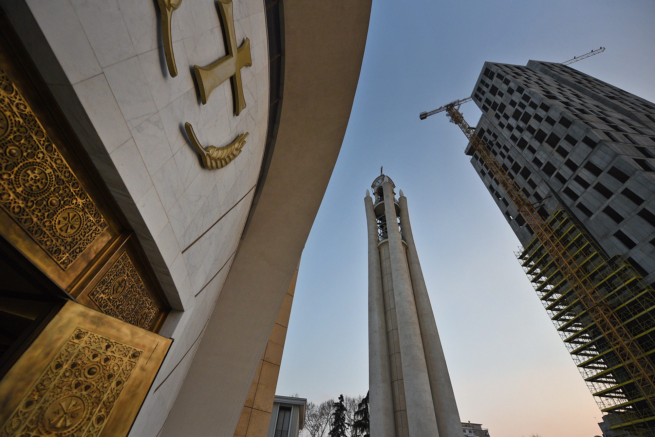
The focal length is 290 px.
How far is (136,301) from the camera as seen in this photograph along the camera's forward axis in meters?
3.01

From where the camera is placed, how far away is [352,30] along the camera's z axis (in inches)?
294

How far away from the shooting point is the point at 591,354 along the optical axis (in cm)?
2589

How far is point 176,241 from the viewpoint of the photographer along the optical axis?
10.2 ft

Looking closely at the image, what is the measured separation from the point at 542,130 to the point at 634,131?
6392 mm

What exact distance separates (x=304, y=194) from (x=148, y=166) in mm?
6736

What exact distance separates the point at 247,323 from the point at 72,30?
24.7 ft

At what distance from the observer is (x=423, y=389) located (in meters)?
16.9

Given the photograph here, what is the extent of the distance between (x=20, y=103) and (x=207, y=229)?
222cm

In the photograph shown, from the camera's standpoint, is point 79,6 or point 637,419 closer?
point 79,6

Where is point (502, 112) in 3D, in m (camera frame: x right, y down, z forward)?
(21.14, -12.88, 34.84)

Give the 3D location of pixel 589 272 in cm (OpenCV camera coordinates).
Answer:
(2254, 468, 2480)

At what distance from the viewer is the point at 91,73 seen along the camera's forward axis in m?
1.95

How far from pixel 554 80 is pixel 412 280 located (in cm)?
3427

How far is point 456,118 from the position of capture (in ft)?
170

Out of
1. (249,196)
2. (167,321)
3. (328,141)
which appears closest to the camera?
(167,321)

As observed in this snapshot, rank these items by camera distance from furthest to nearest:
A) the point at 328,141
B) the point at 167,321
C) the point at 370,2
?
the point at 328,141 → the point at 370,2 → the point at 167,321

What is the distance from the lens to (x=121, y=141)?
2.22 meters

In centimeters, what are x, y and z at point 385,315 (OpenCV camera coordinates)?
(484, 805, 2384)

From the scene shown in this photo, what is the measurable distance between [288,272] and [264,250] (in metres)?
1.02

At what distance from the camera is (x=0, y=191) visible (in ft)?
5.62

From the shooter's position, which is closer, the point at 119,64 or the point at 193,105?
the point at 119,64

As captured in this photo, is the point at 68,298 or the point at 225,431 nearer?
the point at 68,298
